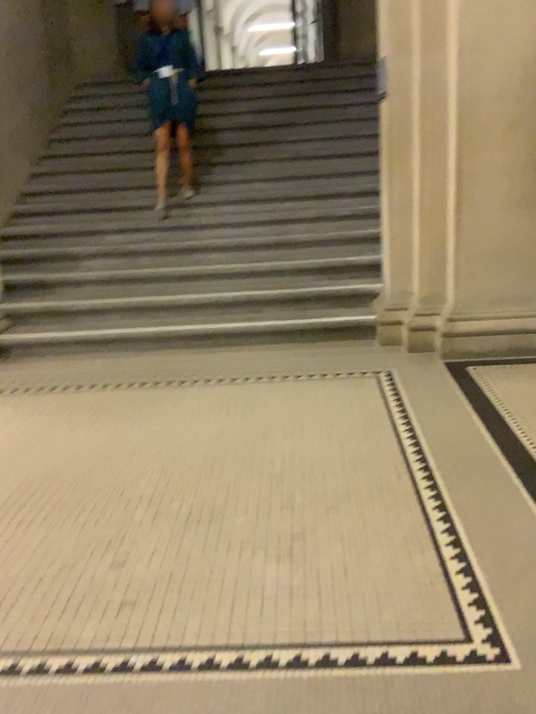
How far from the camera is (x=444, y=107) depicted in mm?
4049

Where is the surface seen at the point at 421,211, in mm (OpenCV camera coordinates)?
(961, -913, 4303)

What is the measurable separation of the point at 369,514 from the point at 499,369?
1.76 metres

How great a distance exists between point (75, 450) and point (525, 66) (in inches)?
126

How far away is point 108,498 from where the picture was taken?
9.35ft

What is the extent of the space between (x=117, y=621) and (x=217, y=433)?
1411 mm

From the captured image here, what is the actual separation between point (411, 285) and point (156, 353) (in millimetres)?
1769

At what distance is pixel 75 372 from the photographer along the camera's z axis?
4.43 metres

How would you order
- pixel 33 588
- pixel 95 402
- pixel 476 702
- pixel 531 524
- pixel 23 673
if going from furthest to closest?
pixel 95 402
pixel 531 524
pixel 33 588
pixel 23 673
pixel 476 702

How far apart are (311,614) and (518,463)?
1281mm

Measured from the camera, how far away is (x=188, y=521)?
2.64 m

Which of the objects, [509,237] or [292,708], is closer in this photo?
[292,708]

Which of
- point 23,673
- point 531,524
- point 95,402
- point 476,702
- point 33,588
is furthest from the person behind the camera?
point 95,402

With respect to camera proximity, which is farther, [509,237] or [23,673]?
[509,237]

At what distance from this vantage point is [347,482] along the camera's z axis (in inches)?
112

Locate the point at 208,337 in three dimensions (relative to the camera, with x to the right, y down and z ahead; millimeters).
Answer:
(-429, -143, 4969)

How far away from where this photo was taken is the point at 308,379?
407 centimetres

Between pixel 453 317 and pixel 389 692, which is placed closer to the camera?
pixel 389 692

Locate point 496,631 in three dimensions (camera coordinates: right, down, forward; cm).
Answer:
(64, 76, 195)

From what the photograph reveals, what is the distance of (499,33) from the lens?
12.4ft

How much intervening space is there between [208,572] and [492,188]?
287 cm

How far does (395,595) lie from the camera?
2.14 m

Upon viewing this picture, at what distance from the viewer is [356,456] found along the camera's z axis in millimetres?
3075
